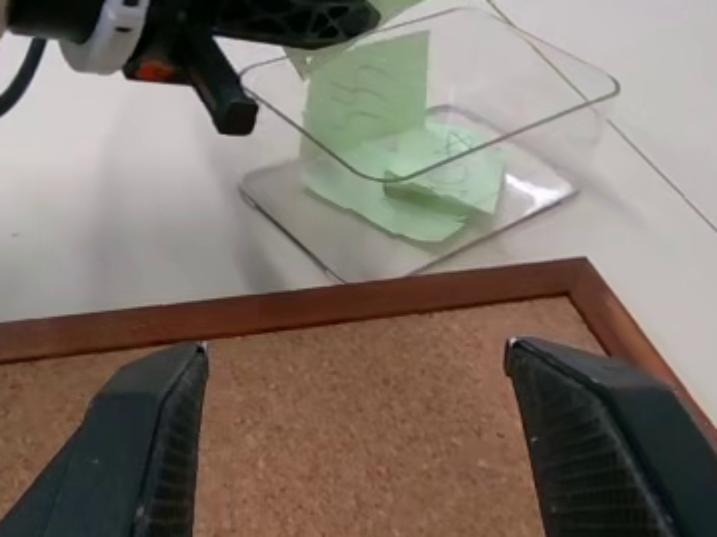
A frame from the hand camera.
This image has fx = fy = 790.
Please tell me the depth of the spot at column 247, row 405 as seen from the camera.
~25 centimetres
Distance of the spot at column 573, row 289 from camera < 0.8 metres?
Yes
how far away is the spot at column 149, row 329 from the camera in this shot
~27 centimetres
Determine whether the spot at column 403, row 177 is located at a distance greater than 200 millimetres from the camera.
Yes
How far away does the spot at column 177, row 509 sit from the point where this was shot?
~7 centimetres
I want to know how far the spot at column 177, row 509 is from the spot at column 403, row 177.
~29 centimetres
